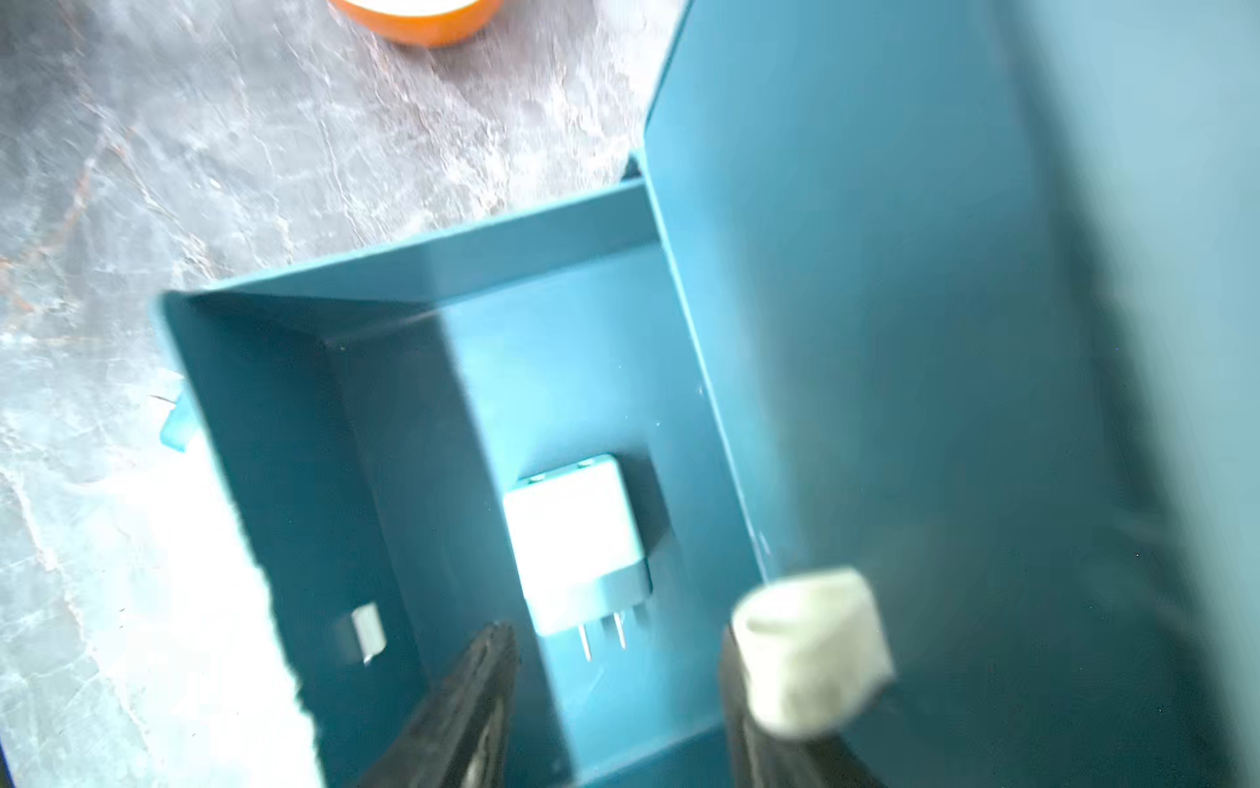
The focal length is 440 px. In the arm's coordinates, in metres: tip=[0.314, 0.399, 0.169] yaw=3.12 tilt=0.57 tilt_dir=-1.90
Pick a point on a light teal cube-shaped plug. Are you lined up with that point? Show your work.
Light teal cube-shaped plug: pixel (576, 538)
Where the gripper would land: (591, 570)
Error right in the picture ≈ -0.005 m
Error up in the picture ≈ 0.010 m
Picture right, in the arm's axes = (cos(yaw), sin(yaw)) = (cos(3.12), sin(3.12)) = (-1.000, 0.022)
Picture up, in the arm's axes = (-sin(yaw), cos(yaw)) = (-0.022, -1.000)
Move = error right × picture right + error up × picture up = -0.005 × (-1.000, 0.022) + 0.010 × (-0.022, -1.000) = (0.005, -0.010) m
Target = tip + move = (0.314, 0.399) + (0.005, -0.010) = (0.319, 0.389) m
Length of the move = √(0.005² + (-0.010)²) = 0.011 m
Lined up (within 0.02 m)? 0.011 < 0.02, so yes
